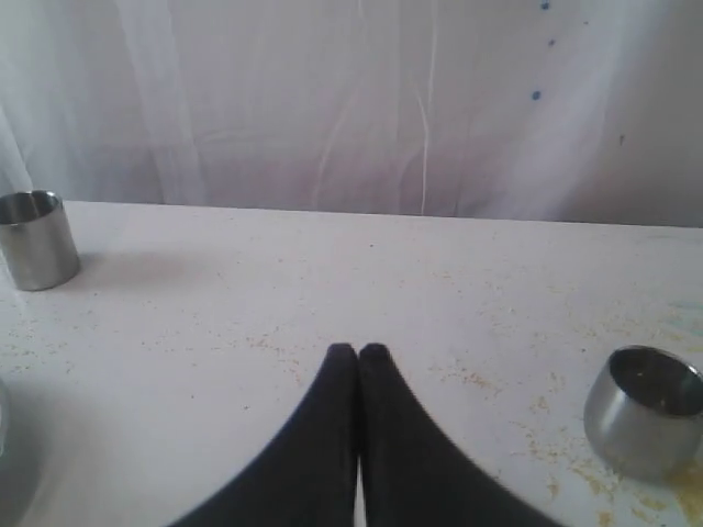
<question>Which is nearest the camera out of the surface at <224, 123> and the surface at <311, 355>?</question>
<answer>surface at <311, 355></answer>
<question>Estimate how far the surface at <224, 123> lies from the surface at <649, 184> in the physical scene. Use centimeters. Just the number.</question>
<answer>59</answer>
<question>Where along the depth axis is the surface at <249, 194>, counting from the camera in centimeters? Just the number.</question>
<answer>80</answer>
